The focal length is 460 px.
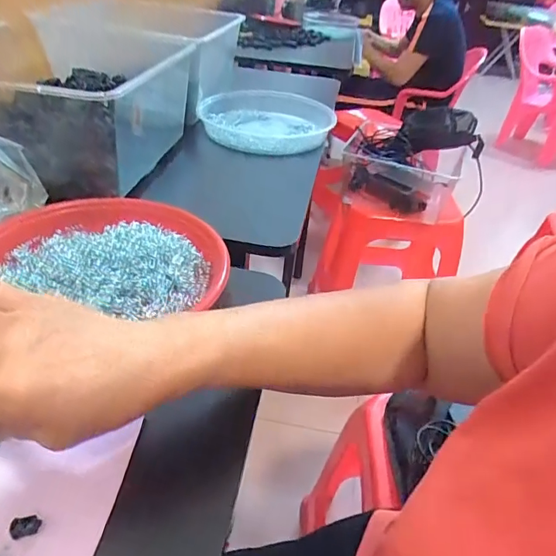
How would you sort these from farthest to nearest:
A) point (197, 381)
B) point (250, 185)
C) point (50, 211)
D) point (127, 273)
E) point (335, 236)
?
point (335, 236) → point (250, 185) → point (50, 211) → point (127, 273) → point (197, 381)

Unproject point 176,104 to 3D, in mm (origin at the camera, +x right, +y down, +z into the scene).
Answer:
(-155, -264, 696)

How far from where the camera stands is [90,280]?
0.404 metres

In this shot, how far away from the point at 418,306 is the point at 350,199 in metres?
0.929

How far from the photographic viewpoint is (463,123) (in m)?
1.214

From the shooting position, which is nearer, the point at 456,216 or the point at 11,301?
the point at 11,301

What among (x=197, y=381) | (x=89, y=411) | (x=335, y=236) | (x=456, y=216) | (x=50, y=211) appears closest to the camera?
(x=89, y=411)

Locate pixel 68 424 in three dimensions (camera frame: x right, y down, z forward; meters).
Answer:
(-0.111, 0.078, 0.243)

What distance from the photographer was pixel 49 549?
25.1cm

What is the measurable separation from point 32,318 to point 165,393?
0.279ft

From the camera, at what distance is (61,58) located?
2.360 feet

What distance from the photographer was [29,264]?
0.425m

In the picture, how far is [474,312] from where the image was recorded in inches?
14.05

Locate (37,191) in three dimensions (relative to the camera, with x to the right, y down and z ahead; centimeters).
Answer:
(-27.3, -9.8, 51.9)

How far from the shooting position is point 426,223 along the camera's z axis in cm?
122.4

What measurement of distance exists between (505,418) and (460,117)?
1188mm

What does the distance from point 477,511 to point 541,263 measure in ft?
0.450

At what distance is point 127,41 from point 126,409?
602mm

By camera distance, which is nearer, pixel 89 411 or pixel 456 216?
pixel 89 411

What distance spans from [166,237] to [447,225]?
3.151 ft

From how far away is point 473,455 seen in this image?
9.11 inches

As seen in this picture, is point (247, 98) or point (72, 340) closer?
point (72, 340)

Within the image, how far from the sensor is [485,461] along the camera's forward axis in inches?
8.72
